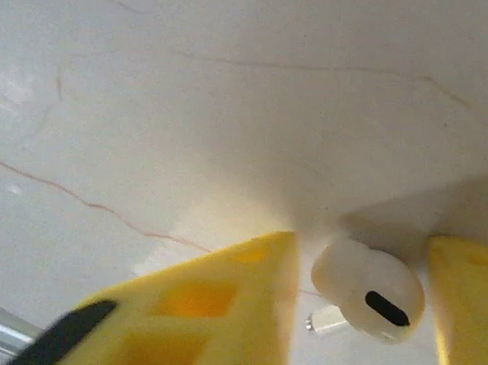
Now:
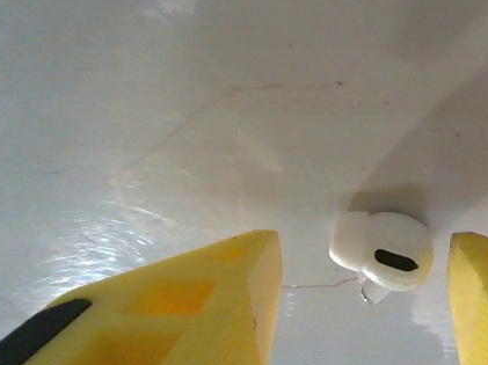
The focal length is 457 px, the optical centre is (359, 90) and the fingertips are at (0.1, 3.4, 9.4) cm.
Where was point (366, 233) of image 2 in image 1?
[363, 269]
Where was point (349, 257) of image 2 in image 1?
[338, 292]
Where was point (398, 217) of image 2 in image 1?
[395, 263]
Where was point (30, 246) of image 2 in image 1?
out of view
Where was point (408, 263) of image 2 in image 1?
[401, 317]
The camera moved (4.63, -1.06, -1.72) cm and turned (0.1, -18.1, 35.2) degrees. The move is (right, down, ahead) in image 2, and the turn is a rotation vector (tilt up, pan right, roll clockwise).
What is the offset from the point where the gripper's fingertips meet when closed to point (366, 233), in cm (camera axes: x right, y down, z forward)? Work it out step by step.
Same point in image 1: (363, 269)
Lens distortion: small
Corrected for the turn = (363, 269) rotated by (-0.1, 18.1, -35.2) degrees = (620, 202)
Disparity in x = 620 - 366 = 254 px
Pixels from centre = 620 - 359 = 261 px
Depth = (focal length × move right - pixels from centre × move ahead) / disparity = (457 × 4.63 - 261 × (-1.72)) / 254 = (2115.91 - (-448.92)) / 254 = 2564.83 / 254 = 10.1 cm
Right of the camera = (x - centre x) × depth / focal length = (366 - 359) × 10.1 / 457 = 0.2 cm
Down from the camera = (y - centre y) × depth / focal length = (233 - 90) × 10.1 / 457 = 3.2 cm
From the fingertips = (right, down, depth) - fingertips = (0.2, 3.2, 10.1) - (0.1, 3.4, 9.4) = (0.1, -0.2, 0.7) cm
Would the fingertips close on that exact spot? maybe
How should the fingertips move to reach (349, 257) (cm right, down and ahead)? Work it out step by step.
Same point in image 1: (338, 292)
Lens distortion: small
Corrected for the turn = (338, 292) rotated by (-0.1, 18.1, -35.2) degrees = (610, 237)
Disparity in x = 610 - 349 = 261 px
Pixels from centre = 610 - 359 = 251 px
Depth = (focal length × move right - pixels from centre × move ahead) / disparity = (457 × 4.63 - 251 × (-1.72)) / 261 = (2115.91 - (-431.72)) / 261 = 2547.63 / 261 = 9.8 cm
Right of the camera = (x - centre x) × depth / focal length = (349 - 359) × 9.8 / 457 = -0.2 cm
Down from the camera = (y - centre y) × depth / focal length = (257 - 90) × 9.8 / 457 = 3.6 cm
From the fingertips = (right, down, depth) - fingertips = (-0.2, 3.6, 9.8) - (0.1, 3.4, 9.4) = (-0.3, 0.2, 0.4) cm
Would the fingertips close on that exact spot? yes
